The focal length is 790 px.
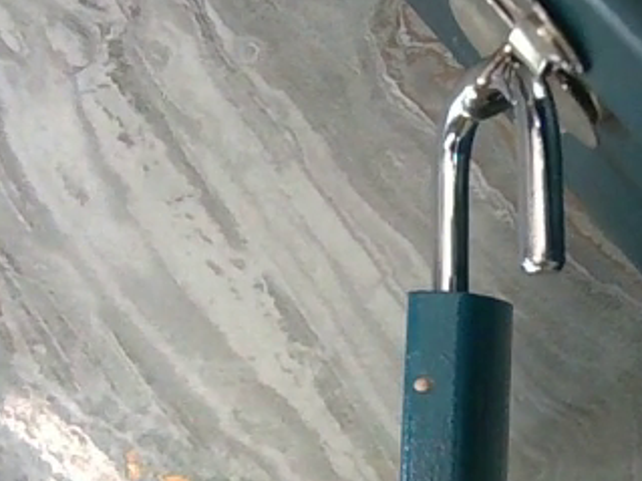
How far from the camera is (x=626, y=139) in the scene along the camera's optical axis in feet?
0.25

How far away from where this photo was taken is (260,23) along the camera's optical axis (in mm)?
136

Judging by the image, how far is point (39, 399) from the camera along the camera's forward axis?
137mm

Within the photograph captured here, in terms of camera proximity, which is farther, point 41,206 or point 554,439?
point 41,206

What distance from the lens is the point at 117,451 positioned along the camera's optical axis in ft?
0.43

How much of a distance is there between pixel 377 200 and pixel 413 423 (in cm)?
5.1

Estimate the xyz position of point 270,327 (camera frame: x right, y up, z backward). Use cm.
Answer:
(-0.8, -1.4, -12.8)

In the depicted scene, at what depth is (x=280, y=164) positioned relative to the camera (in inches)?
5.17

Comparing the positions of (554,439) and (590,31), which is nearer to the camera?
(590,31)

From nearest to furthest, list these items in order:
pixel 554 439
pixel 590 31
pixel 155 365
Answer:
pixel 590 31, pixel 554 439, pixel 155 365

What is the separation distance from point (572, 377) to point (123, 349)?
7.3 centimetres

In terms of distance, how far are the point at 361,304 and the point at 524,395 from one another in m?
0.03

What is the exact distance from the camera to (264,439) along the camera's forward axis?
0.12 metres

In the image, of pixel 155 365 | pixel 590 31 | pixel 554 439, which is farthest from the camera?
pixel 155 365

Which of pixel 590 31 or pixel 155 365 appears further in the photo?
pixel 155 365

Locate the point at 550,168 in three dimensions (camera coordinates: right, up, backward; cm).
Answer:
(2.3, 0.7, -7.8)

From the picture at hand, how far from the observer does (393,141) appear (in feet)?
0.41

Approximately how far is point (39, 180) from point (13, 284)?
18mm

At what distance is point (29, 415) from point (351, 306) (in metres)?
0.06

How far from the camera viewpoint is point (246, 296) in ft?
0.42

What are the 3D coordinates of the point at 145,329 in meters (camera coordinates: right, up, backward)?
(-0.028, -0.015, -0.134)

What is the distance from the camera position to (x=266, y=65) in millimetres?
135

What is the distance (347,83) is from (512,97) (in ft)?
0.17
